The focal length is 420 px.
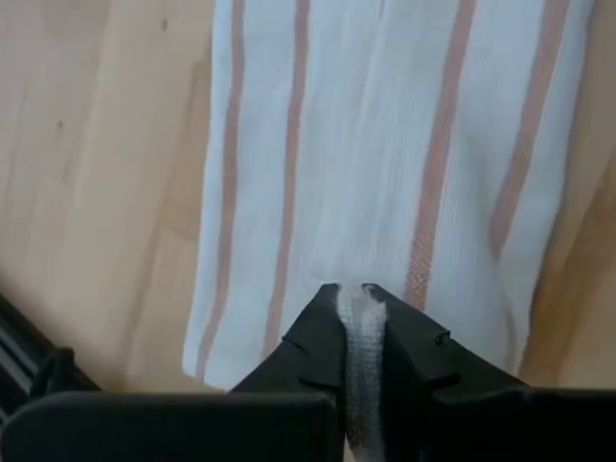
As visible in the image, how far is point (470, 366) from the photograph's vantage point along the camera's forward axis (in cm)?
6.3

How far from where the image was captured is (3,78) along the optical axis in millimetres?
347

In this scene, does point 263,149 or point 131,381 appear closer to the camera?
point 263,149

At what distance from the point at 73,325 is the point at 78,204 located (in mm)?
85

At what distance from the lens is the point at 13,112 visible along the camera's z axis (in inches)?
13.28

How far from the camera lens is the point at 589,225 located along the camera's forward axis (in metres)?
0.13

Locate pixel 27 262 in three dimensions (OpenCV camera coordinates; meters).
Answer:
(-0.222, 0.025, 0.326)

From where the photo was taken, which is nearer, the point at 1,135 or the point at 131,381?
the point at 131,381

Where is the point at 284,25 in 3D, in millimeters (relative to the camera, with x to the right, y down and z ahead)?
(-10, -91, 183)

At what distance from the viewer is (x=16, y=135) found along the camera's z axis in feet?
1.10

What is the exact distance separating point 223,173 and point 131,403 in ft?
0.56

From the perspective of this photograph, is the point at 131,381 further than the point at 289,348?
Yes

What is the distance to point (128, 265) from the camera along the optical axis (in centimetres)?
25.6

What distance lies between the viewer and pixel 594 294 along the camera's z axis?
13.0cm

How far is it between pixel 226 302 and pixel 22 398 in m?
0.23

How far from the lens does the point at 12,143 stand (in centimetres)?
33.8

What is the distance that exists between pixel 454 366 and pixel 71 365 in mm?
275
